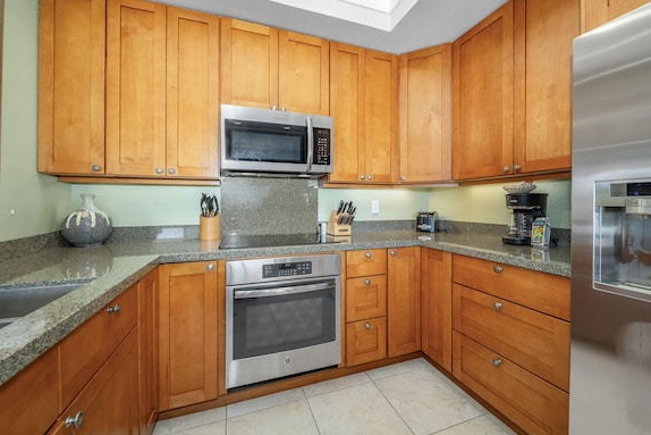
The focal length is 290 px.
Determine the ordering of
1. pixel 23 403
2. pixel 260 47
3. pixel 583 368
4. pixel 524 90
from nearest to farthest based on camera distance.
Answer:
pixel 23 403
pixel 583 368
pixel 524 90
pixel 260 47

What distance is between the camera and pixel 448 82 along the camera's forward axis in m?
2.12

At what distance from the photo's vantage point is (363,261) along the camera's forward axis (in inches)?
75.5

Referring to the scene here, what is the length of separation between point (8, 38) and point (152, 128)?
0.65 metres

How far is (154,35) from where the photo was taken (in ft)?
5.65

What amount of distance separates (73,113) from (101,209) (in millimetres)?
618

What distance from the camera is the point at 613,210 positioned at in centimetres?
102

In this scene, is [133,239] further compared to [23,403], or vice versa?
[133,239]

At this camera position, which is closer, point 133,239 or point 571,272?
point 571,272

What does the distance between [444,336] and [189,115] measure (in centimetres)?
217

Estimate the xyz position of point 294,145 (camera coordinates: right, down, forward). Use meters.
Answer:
(-0.21, -0.49, 1.93)

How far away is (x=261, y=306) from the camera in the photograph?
167 centimetres

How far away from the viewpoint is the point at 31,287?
0.99 meters

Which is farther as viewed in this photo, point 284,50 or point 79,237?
point 284,50

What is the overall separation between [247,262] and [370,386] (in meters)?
1.12

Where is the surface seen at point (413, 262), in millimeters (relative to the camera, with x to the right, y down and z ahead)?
(636, 326, 2052)

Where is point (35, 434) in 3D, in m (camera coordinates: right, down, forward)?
(-0.59, 0.44, 0.59)

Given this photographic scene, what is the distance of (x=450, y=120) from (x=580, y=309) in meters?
1.48

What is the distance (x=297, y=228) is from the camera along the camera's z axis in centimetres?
232

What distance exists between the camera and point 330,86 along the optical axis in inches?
82.6

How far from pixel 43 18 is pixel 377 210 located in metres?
2.46

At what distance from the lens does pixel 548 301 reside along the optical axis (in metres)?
1.27

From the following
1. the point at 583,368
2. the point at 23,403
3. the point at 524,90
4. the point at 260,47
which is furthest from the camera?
the point at 260,47
